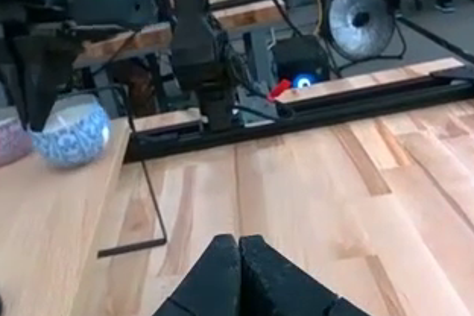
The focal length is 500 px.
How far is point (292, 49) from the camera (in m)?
2.338
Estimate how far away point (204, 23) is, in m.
0.644
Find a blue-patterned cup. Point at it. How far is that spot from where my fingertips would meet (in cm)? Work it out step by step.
Where the fingertips would meet: at (247, 263), depth ≈ 10.9 cm
Blue-patterned cup: at (72, 140), depth ≈ 39.9 cm
Ahead = object depth - fingertip depth = 39.9 - 10.9 = 29.0 cm
Right of the fingertips ≈ -11.2 cm
Down from the fingertips ≈ -4.9 cm
Distance = √(ahead² + right² + down²) = √(29.0² + (-11.2)² + (-4.9)²) = 31.5 cm
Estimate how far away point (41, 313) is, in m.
0.244
